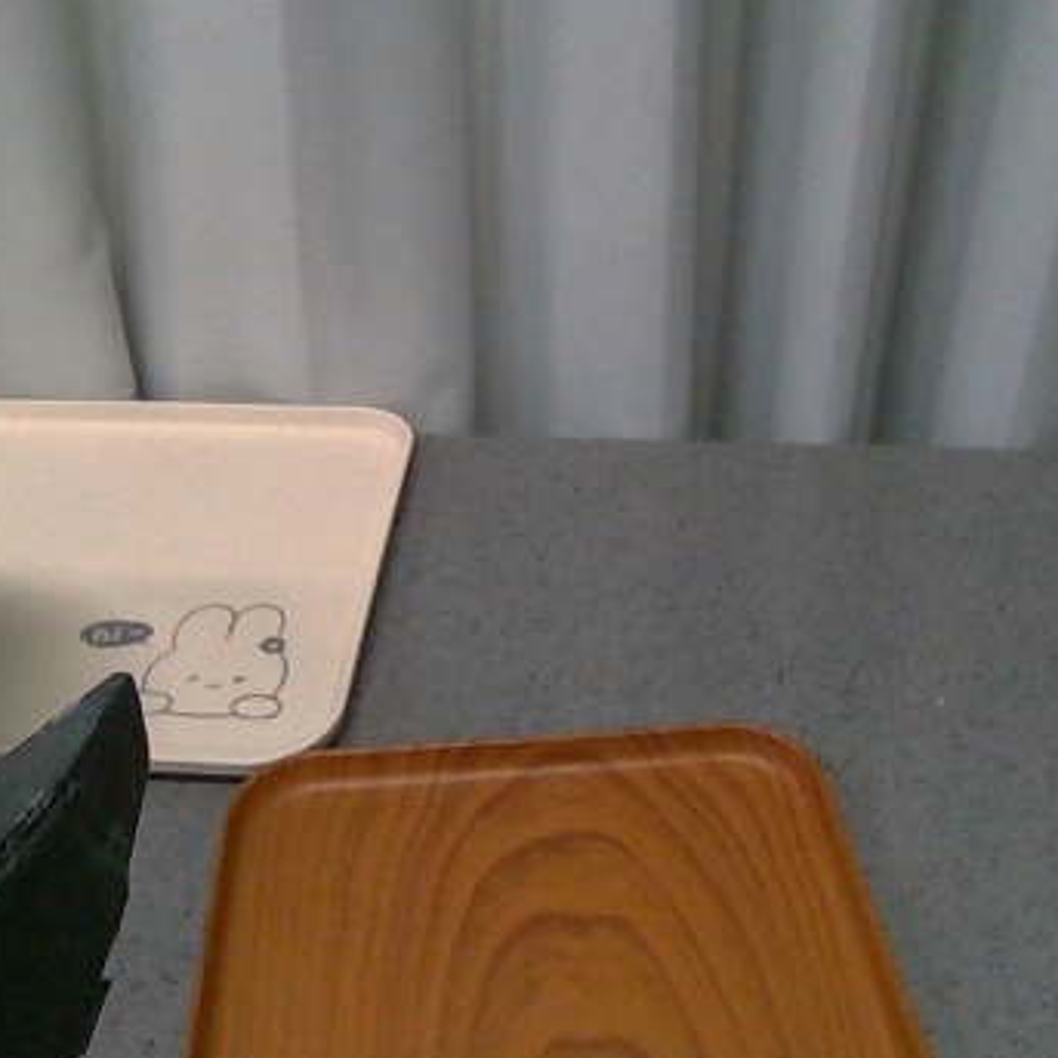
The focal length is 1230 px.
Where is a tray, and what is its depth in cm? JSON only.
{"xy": [547, 945], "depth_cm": 40.2}
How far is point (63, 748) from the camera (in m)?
0.09
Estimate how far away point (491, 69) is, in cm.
61.4
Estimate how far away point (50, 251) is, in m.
0.64
